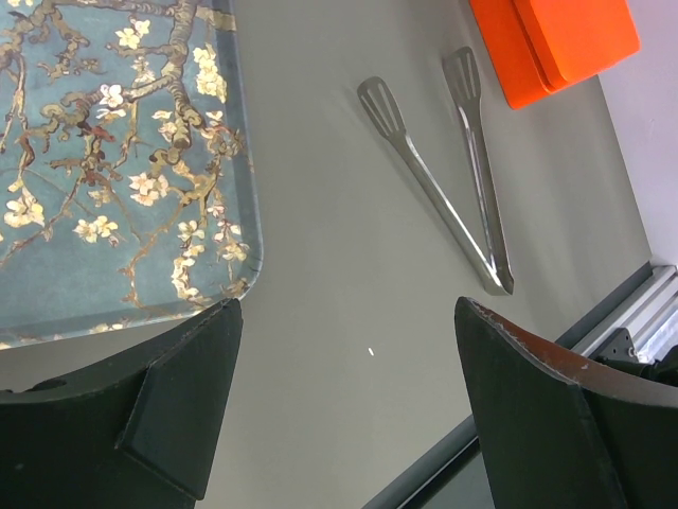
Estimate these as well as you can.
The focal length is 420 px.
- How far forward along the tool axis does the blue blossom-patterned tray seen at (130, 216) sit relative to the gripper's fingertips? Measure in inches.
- 5 in
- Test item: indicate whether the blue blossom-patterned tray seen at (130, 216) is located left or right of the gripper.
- left
